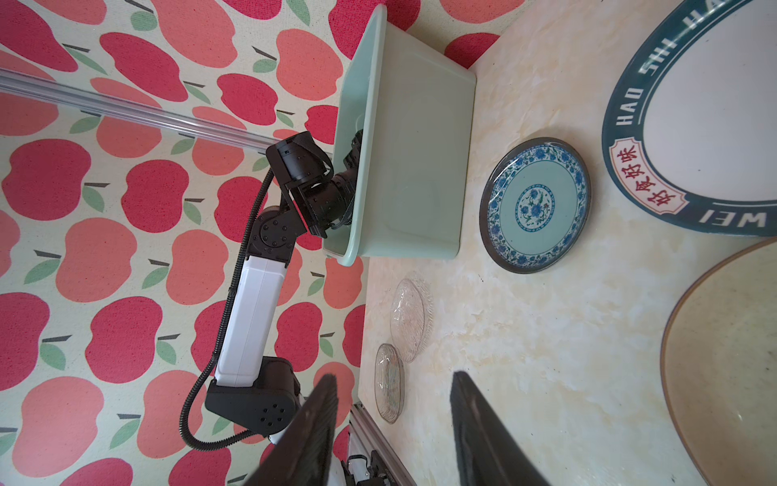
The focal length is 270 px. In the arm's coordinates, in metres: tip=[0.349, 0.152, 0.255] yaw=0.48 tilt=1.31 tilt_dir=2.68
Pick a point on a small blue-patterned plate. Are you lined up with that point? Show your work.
Small blue-patterned plate: pixel (535, 201)
Where the gripper would land if it went straight down: (692, 373)
Gap right in the image ≈ -0.087 m
Gap up in the image ≈ 0.173 m
Image right, in the arm's axes = (cos(yaw), sin(yaw)) = (cos(0.48), sin(0.48)) = (0.887, 0.462)
Image up, in the arm's axes = (-sin(yaw), cos(yaw)) = (-0.462, 0.887)
Move = gap right × image right + gap up × image up = -0.087 × (0.887, 0.462) + 0.173 × (-0.462, 0.887) = (-0.157, 0.113) m
Goal = tip + move = (0.349, 0.152) + (-0.157, 0.113) = (0.192, 0.265) m
Distance to move = √((-0.157)² + 0.113²) = 0.193 m
Lined up (within 0.02 m)? 0.193 ≥ 0.02, so no
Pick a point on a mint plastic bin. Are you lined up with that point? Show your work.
Mint plastic bin: pixel (408, 92)
Where the gripper would land if it went straight down: (692, 373)
Gap right in the image ≈ -0.151 m
Gap up in the image ≈ 0.349 m
Image right, in the arm's axes = (cos(yaw), sin(yaw)) = (cos(0.48), sin(0.48)) = (0.887, 0.462)
Image up, in the arm's axes = (-sin(yaw), cos(yaw)) = (-0.462, 0.887)
Move = gap right × image right + gap up × image up = -0.151 × (0.887, 0.462) + 0.349 × (-0.462, 0.887) = (-0.295, 0.240) m
Goal = tip + move = (0.349, 0.152) + (-0.295, 0.240) = (0.054, 0.392) m
Distance to move = √((-0.295)² + 0.240²) = 0.380 m
Lined up (within 0.02 m)? 0.380 ≥ 0.02, so no
